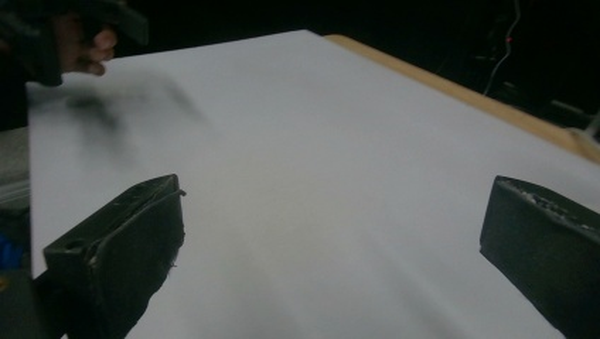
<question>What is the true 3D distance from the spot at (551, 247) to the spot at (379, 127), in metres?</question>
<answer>0.321 metres</answer>
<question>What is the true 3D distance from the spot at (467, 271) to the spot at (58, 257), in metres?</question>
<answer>0.246 metres</answer>
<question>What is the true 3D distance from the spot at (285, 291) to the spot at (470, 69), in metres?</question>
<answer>1.912 metres</answer>
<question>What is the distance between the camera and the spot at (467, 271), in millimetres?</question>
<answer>225 millimetres</answer>
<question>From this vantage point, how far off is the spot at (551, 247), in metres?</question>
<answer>0.067 metres</answer>
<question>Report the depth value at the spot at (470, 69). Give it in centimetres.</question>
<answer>172.2 centimetres</answer>
